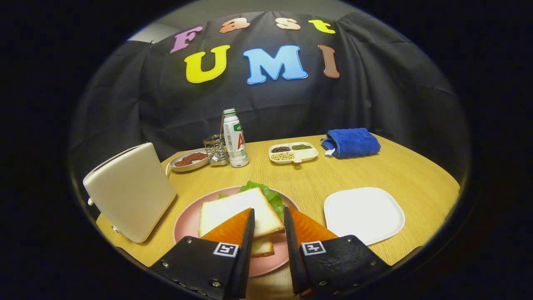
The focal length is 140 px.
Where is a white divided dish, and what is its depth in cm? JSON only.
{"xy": [306, 154], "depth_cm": 43.0}
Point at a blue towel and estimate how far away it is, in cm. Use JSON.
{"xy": [354, 143], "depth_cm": 38.0}
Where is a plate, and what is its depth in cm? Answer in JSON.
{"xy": [197, 163], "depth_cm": 44.1}
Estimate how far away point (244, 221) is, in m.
0.12
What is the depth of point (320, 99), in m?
0.69
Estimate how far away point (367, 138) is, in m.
0.38
